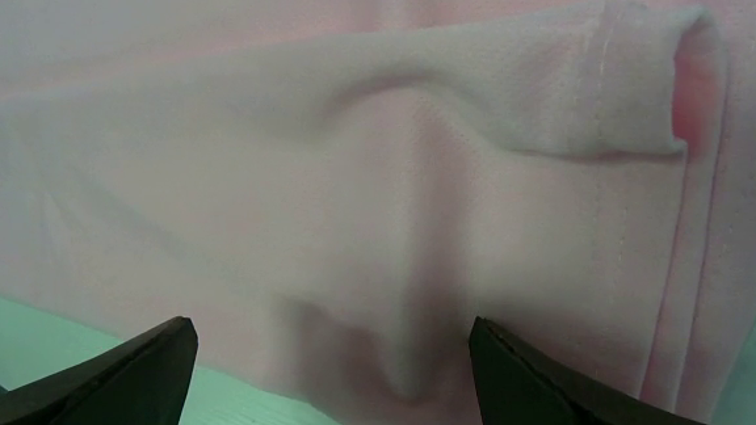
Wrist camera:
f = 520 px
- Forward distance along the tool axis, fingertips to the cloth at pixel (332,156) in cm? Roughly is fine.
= 4
